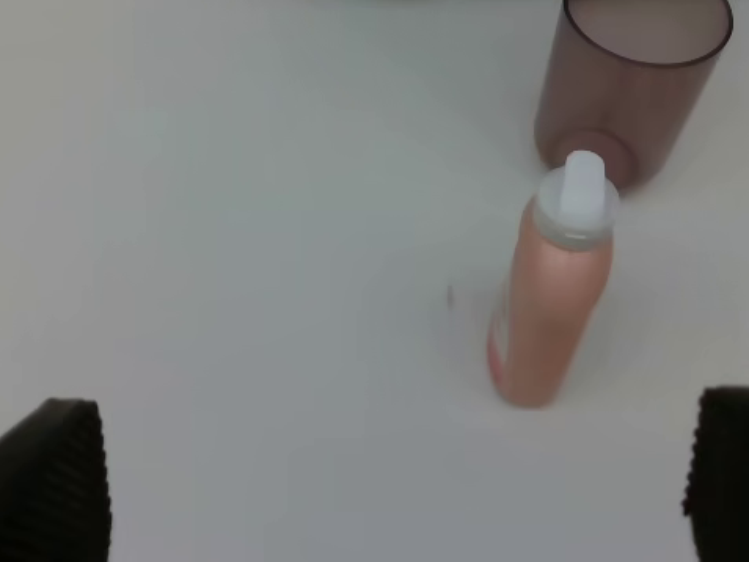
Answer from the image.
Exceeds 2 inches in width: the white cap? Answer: no
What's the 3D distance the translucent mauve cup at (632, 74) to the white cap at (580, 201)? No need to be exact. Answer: 3 inches
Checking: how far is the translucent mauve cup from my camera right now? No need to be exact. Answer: 15 inches
